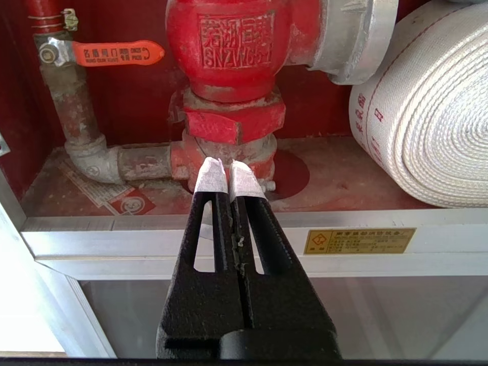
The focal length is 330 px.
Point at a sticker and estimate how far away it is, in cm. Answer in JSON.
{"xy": [356, 240], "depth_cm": 29.1}
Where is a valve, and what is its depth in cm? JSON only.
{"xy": [141, 52], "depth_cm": 24.2}
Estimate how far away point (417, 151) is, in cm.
26.0
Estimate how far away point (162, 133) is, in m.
0.424
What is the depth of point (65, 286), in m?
0.361
